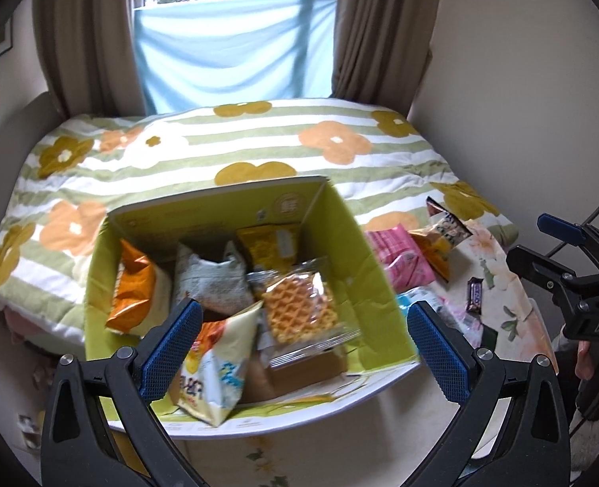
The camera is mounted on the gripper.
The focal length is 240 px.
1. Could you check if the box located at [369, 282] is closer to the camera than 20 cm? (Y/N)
N
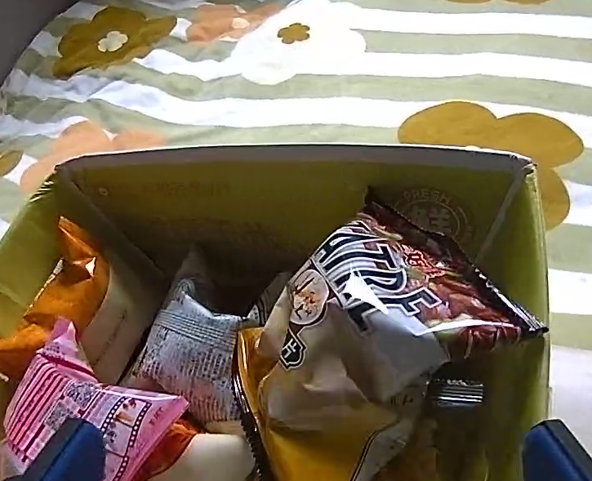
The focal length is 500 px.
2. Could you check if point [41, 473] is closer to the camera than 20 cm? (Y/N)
Y
